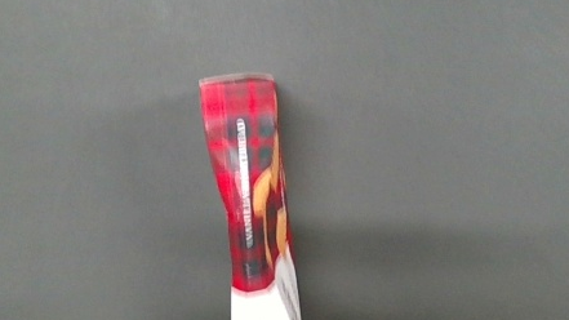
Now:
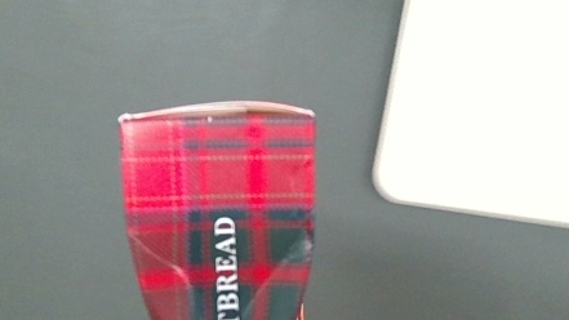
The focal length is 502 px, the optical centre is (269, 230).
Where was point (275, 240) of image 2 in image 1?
moved
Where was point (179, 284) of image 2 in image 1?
moved
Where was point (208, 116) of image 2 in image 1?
moved
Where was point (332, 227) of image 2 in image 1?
[565, 287]
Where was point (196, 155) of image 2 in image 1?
moved
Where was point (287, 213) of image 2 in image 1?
moved
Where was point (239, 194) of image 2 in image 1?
moved
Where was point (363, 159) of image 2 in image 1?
out of view
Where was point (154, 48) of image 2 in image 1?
[301, 71]
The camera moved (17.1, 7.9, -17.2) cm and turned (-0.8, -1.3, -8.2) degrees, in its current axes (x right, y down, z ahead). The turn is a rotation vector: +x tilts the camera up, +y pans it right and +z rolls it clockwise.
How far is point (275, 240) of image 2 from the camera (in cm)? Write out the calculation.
Match in image 1: it moved, so can't triangulate
Depth ≈ 10.1 cm
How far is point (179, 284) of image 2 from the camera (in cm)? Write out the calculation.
Match in image 1: it moved, so can't triangulate
Depth ≈ 9.7 cm
